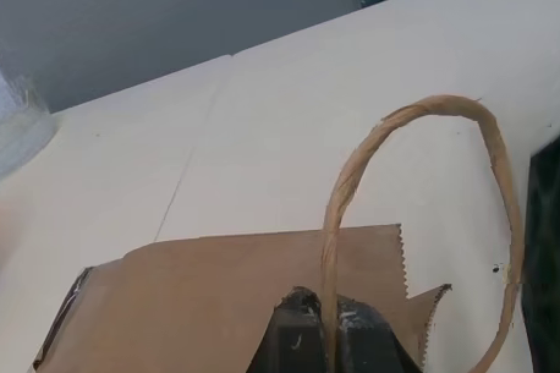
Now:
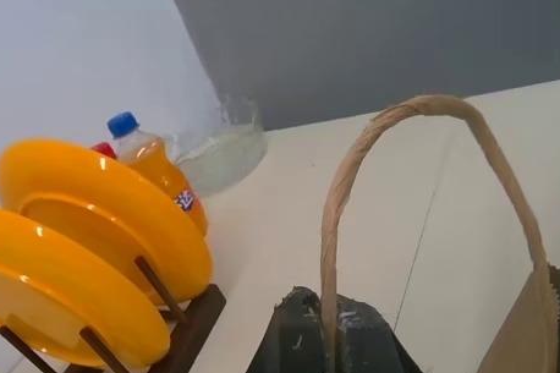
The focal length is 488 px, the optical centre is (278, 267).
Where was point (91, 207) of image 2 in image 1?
out of view
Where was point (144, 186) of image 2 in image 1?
out of view
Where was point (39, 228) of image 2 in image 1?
out of view
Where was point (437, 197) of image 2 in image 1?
[201, 146]
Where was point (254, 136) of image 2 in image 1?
[38, 114]
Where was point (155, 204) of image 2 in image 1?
out of view
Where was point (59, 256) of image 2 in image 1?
out of view
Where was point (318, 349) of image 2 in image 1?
on the gripper
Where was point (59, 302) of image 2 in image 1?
out of view
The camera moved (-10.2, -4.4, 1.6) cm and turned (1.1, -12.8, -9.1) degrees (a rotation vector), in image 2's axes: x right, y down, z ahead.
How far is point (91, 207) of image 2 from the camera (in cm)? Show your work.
In image 1: out of view, so can't triangulate
Estimated depth ≈ 35.4 cm
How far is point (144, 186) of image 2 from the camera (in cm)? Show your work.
In image 1: out of view, so can't triangulate
Estimated depth ≈ 34.7 cm
